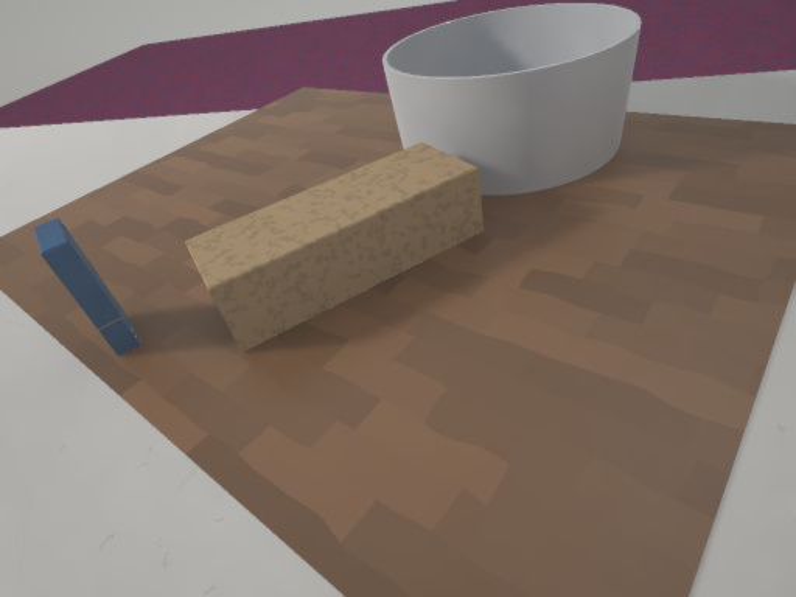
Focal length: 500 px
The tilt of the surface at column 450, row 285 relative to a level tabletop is 0°.
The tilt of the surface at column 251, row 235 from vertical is 90°.
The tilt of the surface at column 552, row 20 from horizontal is 87°.
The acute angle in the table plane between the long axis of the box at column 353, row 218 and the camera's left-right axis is 31°.
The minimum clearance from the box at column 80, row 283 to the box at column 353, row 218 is 0.041m.
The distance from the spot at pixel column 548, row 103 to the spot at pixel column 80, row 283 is 0.242m.
